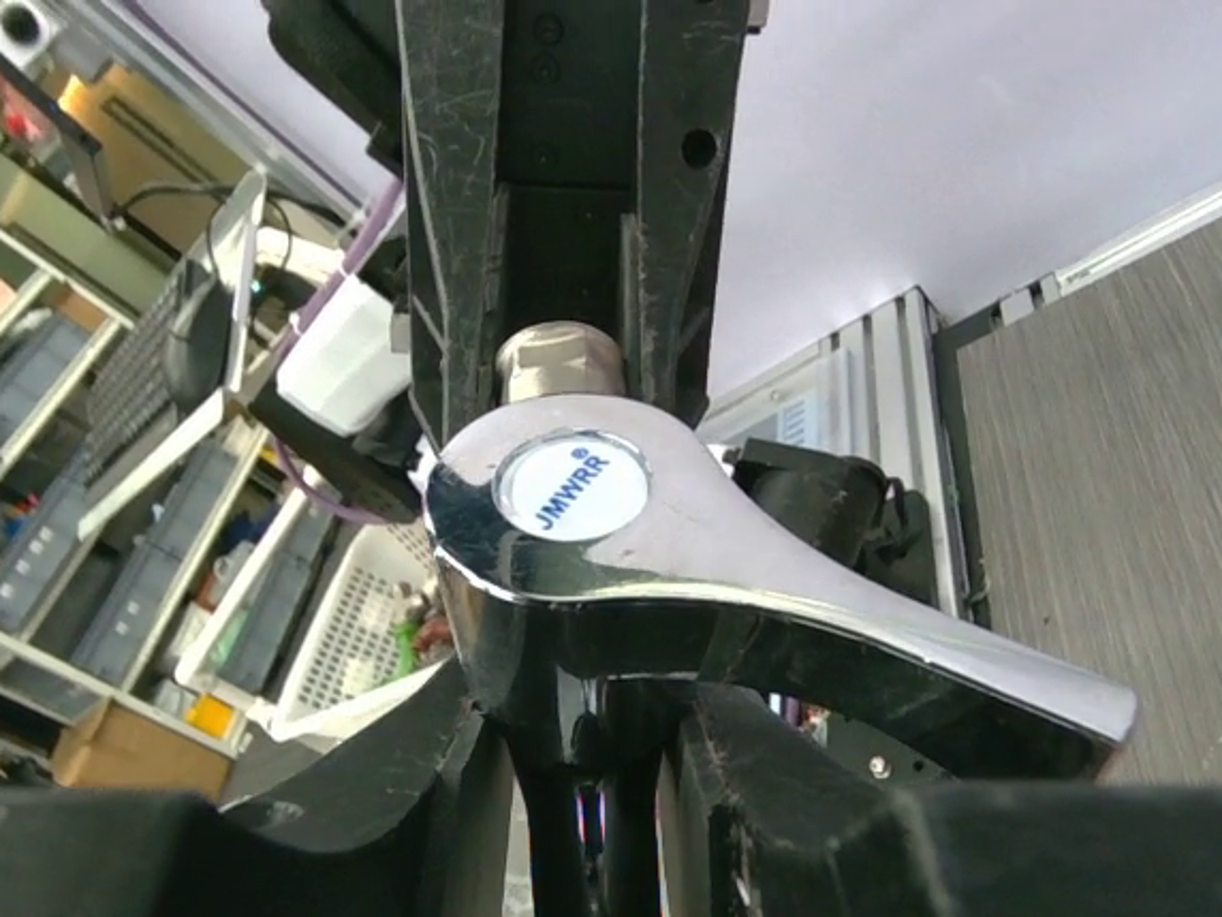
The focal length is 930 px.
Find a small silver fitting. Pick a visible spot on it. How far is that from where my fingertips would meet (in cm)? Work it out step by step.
Where the fingertips would meet: at (583, 637), depth ~ 14.9 cm
Small silver fitting: at (558, 358), depth ~ 16.3 cm
Forward = object depth - fingertip depth = 16.3 - 14.9 = 1.4 cm
Right of the fingertips ~ -0.5 cm
Down from the fingertips ~ -4.7 cm
Distance = sqrt(forward**2 + right**2 + down**2) = sqrt(1.4**2 + (-0.5)**2 + (-4.7)**2) = 4.9 cm
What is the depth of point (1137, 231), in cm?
61.9
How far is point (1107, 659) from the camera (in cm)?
43.6
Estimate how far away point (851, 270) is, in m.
0.713
